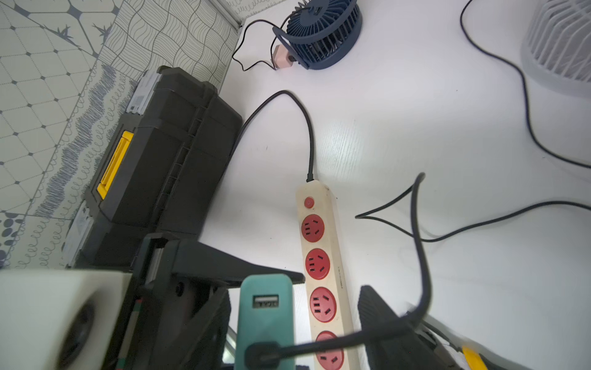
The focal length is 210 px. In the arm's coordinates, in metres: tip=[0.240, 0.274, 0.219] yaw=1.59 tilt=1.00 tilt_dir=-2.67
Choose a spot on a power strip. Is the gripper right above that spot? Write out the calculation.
Power strip: at (331, 321)
Where the gripper would land: (294, 299)
Offset right in the picture ≈ -0.068 m (measured parallel to the ground, though from here the point appears right of the landing spot)
Offset up in the picture ≈ -0.040 m
Picture right, in the arm's axes = (cos(yaw), sin(yaw)) = (cos(1.59), sin(1.59)) = (-0.019, 1.000)
Picture up, in the arm's axes = (-sin(yaw), cos(yaw)) = (-1.000, -0.019)
Move = offset right × picture right + offset up × picture up = -0.068 × (-0.019, 1.000) + (-0.040) × (-1.000, -0.019) = (0.041, -0.067) m
Target = tip + move = (0.240, 0.274) + (0.041, -0.067) = (0.281, 0.207) m
Distance to move = √(0.041² + (-0.067)²) = 0.079 m
Lined up (within 0.02 m)? 0.079 ≥ 0.02, so no
